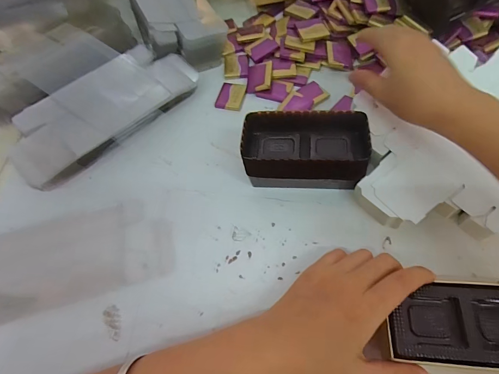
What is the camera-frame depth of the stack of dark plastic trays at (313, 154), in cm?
29.9
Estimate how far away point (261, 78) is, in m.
0.373
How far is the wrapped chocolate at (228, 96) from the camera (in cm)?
37.2
